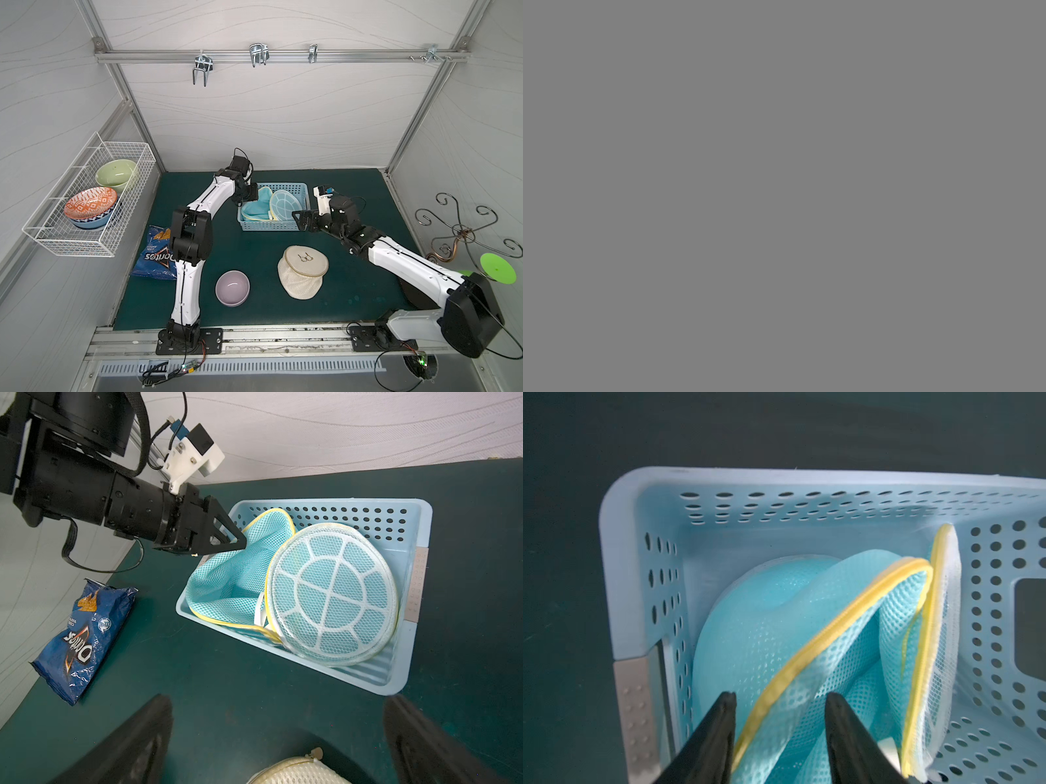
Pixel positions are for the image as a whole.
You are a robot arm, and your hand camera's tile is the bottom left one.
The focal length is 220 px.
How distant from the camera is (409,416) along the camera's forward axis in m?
0.354

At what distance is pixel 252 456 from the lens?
0.581 m

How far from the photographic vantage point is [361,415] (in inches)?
15.26

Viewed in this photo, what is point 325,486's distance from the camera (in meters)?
0.466

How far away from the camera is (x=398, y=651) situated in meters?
0.200

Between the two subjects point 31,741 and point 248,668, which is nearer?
point 248,668

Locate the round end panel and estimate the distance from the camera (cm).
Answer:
(333,592), 29.8 cm

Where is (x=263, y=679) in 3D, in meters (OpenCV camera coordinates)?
(0.005, 0.122, 0.317)

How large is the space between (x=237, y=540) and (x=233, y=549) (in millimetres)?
14

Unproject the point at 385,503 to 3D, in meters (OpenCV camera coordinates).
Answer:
(0.170, -0.108, 0.289)

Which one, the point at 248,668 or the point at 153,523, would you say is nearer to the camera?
the point at 153,523

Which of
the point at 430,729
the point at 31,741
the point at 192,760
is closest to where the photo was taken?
the point at 430,729

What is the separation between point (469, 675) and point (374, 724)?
11.3 cm

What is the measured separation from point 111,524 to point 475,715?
401 millimetres

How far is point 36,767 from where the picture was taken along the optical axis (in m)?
0.410

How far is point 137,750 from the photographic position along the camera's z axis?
0.255 ft

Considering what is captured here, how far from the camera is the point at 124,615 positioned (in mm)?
504

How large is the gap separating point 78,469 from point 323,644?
11.50 inches
